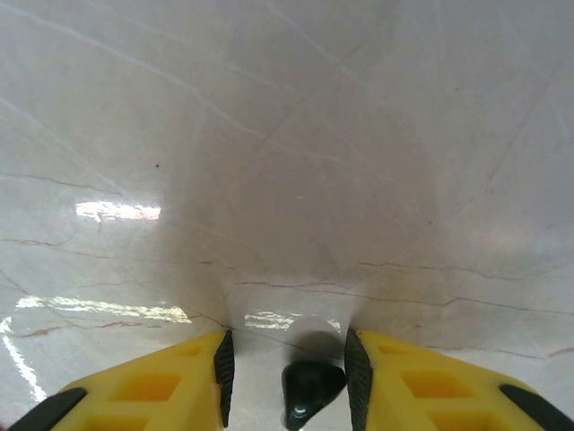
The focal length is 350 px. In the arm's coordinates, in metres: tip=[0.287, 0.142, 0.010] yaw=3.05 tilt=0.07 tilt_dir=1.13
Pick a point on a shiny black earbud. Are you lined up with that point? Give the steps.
Shiny black earbud: at (312, 392)
Going straight down, the gripper lands at: (288, 347)
Offset right in the picture ≈ 0.007 m
Offset up in the picture ≈ -0.006 m
Picture right, in the arm's axes = (cos(yaw), sin(yaw)) = (cos(3.05), sin(3.05)) = (-0.996, 0.091)
Picture up, in the arm's axes = (-sin(yaw), cos(yaw)) = (-0.091, -0.996)
Move = offset right × picture right + offset up × picture up = 0.007 × (-0.996, 0.091) + (-0.006) × (-0.091, -0.996) = (-0.006, 0.007) m
Goal = tip + move = (0.287, 0.142) + (-0.006, 0.007) = (0.281, 0.149) m
Distance to move = √((-0.006)² + 0.007²) = 0.009 m
Lined up (within 0.02 m)? 0.009 < 0.02, so yes
